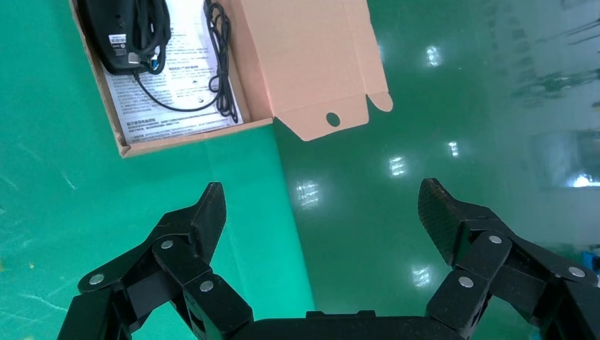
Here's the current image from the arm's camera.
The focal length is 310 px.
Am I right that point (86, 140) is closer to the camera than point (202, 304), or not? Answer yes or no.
No
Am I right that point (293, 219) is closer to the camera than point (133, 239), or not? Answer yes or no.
No
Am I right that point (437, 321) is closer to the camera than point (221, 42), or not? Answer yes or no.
Yes
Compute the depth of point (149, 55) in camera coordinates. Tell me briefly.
Looks like 34.8 centimetres.
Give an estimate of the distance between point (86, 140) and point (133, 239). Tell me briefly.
About 11.7 centimetres apart.
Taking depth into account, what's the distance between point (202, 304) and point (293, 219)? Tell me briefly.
I get 39.6 centimetres.
